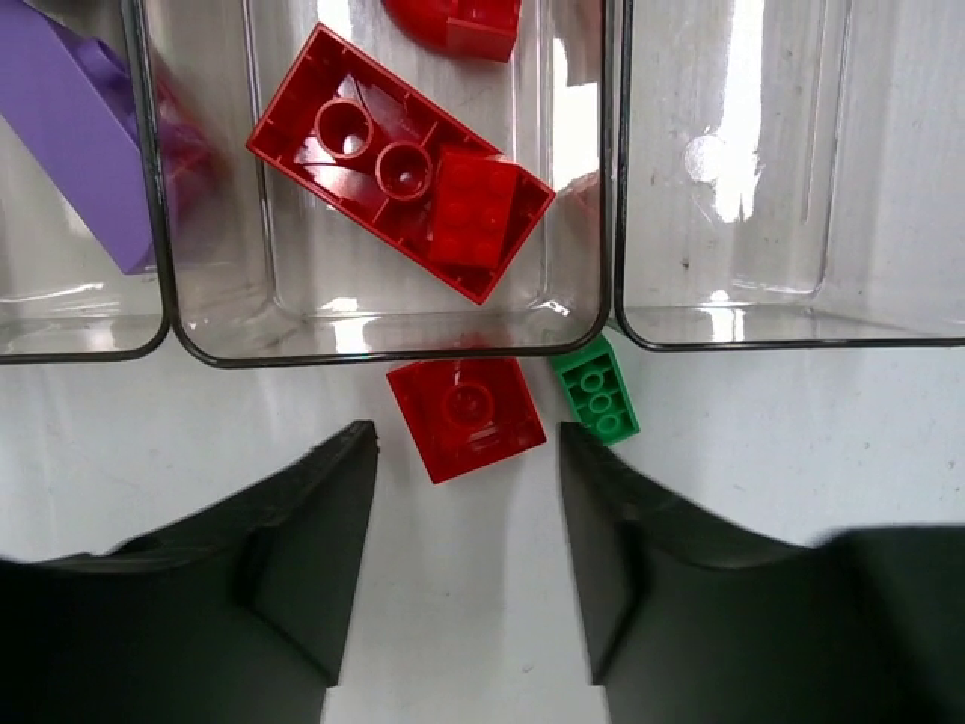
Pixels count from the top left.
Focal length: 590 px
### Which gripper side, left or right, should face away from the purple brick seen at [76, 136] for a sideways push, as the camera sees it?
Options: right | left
right

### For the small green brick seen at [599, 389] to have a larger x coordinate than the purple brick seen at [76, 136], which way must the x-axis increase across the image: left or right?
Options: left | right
right

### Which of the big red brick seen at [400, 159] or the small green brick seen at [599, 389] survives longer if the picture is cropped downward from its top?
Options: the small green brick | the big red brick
the small green brick

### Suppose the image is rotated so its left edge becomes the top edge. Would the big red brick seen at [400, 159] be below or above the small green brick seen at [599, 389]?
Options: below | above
above

